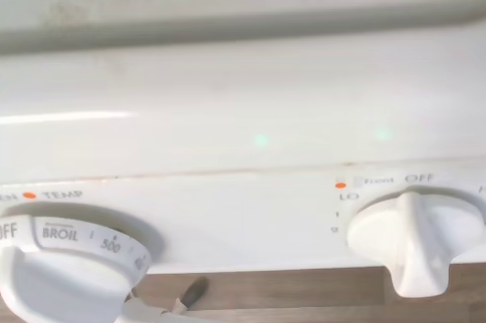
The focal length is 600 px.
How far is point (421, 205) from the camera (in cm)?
20.2
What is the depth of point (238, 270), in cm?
27.0
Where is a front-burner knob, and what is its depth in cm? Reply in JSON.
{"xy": [418, 239], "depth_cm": 20.0}
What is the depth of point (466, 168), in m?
0.195
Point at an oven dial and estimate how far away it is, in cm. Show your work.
Location: (54, 279)
Opposite edges: (28, 322), (79, 220)
Apparent span = sqrt((79 - 28)^2 + (322 - 220)^2) = 114 px
Actual span: about 3.8 cm
Distance = focal length * actual span / apparent span = 600 * 3.8 / 114 = 20.0 cm
